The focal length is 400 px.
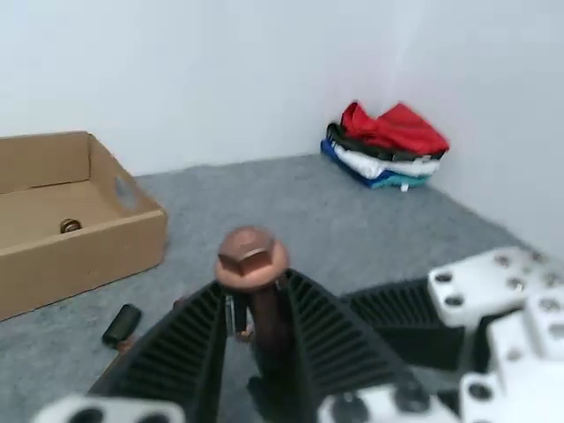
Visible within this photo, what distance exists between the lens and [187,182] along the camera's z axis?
1.824ft

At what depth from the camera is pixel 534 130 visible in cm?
58.7

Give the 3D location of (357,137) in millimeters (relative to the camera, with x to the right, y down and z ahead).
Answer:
(135, -130, 699)

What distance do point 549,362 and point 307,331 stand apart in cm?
6.2

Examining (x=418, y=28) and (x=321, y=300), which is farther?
(x=418, y=28)

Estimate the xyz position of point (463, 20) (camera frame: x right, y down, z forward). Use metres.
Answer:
(0.292, -0.304, 0.635)

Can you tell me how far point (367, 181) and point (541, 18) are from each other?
0.329 metres

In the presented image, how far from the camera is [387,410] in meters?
0.069

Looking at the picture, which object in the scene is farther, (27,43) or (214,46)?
(214,46)

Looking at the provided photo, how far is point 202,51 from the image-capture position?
51.1cm

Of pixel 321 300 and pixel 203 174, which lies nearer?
pixel 321 300

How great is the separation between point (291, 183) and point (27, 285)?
0.396m

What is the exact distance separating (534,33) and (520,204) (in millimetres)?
251

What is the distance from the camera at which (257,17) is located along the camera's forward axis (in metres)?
0.531

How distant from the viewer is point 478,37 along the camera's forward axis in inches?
24.54

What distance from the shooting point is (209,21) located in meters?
0.496

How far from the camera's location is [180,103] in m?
0.532
